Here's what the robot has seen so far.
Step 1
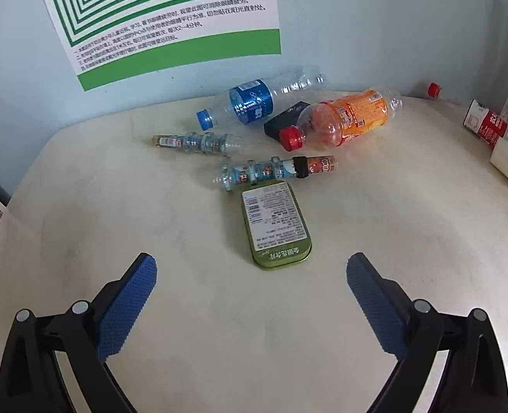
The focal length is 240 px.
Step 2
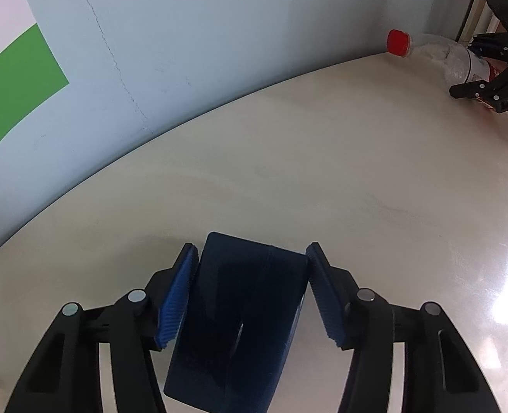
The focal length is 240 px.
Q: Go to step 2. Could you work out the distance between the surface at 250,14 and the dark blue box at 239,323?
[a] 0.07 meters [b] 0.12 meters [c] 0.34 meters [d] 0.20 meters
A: [d] 0.20 meters
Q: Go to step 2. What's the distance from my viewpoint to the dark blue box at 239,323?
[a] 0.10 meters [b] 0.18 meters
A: [a] 0.10 meters
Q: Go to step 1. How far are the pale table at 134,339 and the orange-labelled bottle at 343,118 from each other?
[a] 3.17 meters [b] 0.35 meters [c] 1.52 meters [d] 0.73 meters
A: [b] 0.35 meters
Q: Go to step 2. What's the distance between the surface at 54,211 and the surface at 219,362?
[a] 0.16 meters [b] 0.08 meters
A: [a] 0.16 meters
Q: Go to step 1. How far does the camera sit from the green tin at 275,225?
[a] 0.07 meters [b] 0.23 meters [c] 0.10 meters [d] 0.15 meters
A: [b] 0.23 meters
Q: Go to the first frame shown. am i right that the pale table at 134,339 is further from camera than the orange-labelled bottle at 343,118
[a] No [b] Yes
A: [a] No
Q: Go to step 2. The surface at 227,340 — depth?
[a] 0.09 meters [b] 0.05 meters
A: [a] 0.09 meters
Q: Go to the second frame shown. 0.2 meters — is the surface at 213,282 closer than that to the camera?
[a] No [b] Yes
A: [b] Yes
